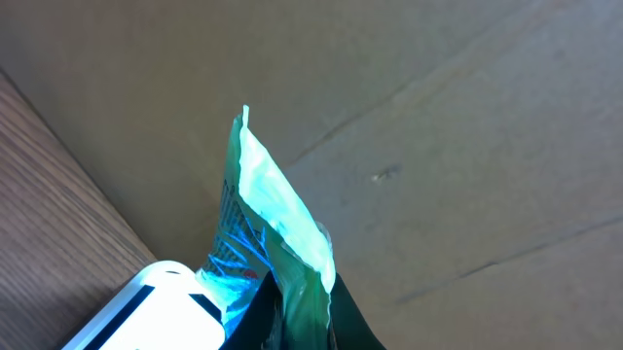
**Question:** Report the depth value at point (324, 128). Give it in cm. Answer in JSON.
**Answer:** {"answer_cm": 22.8}

**Question:** Verify: point (584, 202) has smaller depth from the camera than point (31, 174). Answer in JSON.
**Answer:** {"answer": true}

**Question:** Say whether point (47, 321) is located less than 10 centimetres from the camera that shot this. Answer in JSON.
**Answer:** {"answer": false}

